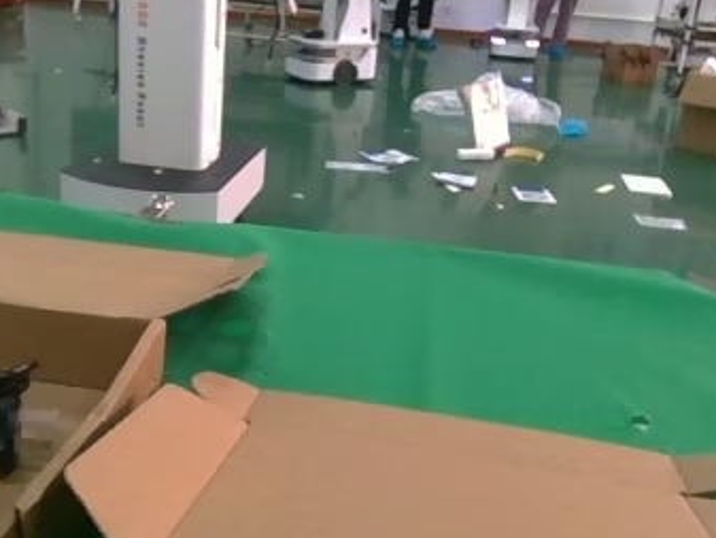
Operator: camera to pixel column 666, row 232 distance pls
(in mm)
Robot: 3478 mm
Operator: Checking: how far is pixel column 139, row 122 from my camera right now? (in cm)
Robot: 251.7 cm
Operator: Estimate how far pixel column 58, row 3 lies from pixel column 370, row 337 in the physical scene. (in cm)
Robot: 755.3 cm
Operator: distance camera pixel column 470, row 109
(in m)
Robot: 4.441 m
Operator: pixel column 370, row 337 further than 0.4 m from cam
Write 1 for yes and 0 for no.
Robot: 1
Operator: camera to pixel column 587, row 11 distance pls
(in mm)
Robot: 6883 mm
